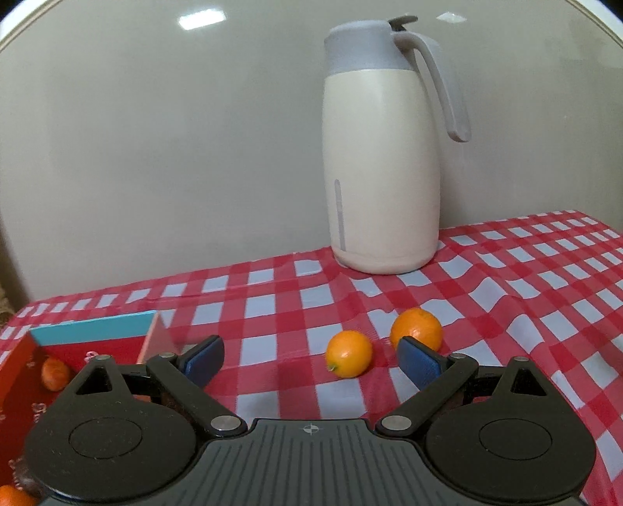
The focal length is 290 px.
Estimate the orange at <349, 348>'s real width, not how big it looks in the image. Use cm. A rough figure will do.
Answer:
3 centimetres
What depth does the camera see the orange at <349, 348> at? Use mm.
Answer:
184 millimetres
